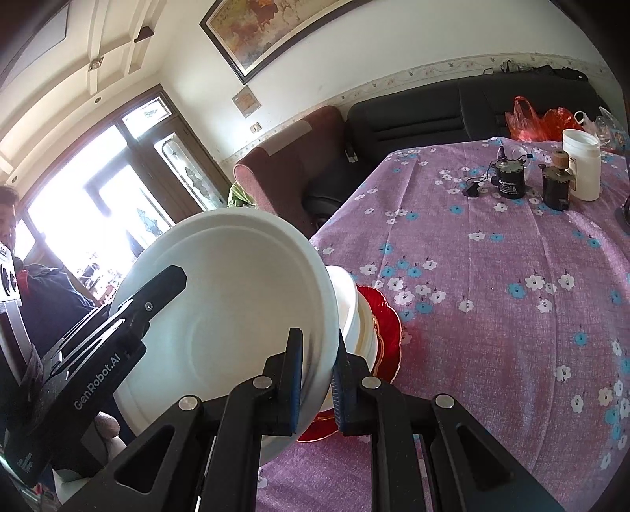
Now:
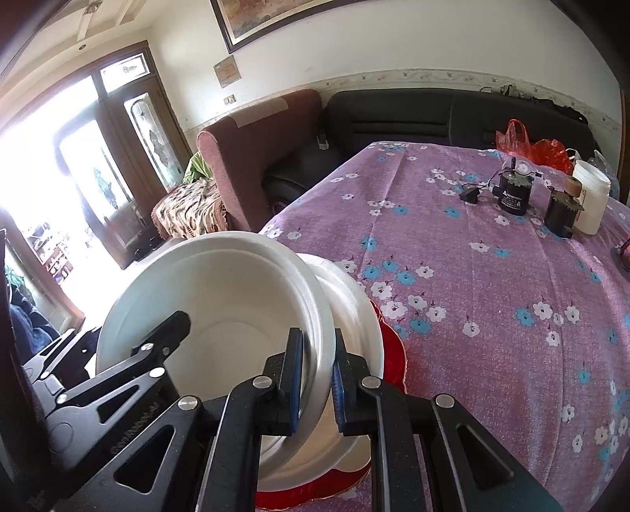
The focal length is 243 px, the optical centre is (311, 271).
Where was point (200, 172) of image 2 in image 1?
[241, 200]
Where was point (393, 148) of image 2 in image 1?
[407, 156]
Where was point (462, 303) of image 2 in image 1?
[459, 285]
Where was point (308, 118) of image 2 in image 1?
[332, 134]
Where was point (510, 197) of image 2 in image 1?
[505, 184]
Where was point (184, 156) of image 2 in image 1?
[224, 187]
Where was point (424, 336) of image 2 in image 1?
[426, 315]
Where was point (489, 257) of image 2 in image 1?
[484, 243]
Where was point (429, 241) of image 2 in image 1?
[434, 239]
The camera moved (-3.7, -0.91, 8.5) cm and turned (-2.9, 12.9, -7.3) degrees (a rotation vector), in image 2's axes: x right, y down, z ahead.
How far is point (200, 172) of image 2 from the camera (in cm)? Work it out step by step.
In image 1: (241, 200)
Lens distortion: too large to triangulate
Depth ≈ 223.5 cm
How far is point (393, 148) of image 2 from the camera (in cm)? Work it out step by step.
In image 1: (407, 156)
Lens distortion: too large to triangulate
Depth ≈ 54.4 cm
